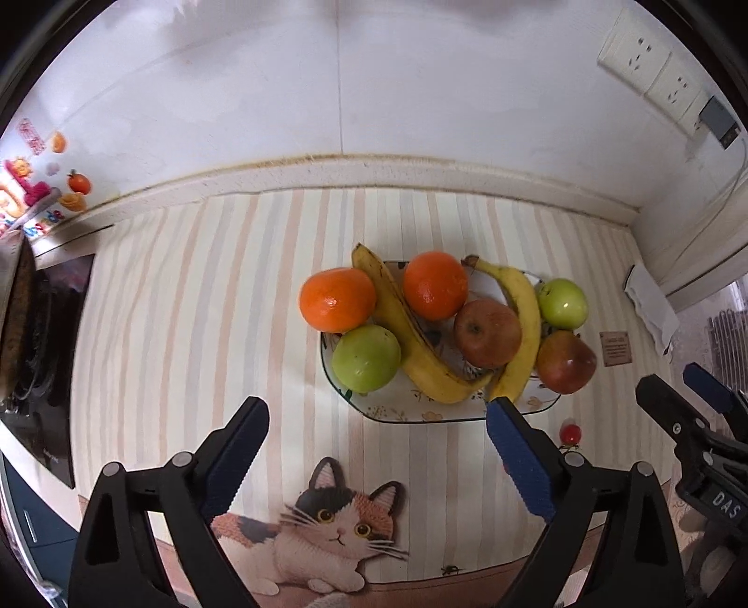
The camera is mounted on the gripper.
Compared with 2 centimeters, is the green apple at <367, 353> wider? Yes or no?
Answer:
Yes
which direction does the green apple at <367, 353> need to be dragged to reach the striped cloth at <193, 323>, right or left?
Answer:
Left
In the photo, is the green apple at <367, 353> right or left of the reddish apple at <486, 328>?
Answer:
Left
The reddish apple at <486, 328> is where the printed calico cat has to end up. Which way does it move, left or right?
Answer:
Right
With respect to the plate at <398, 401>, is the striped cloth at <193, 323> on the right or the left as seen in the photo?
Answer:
Left
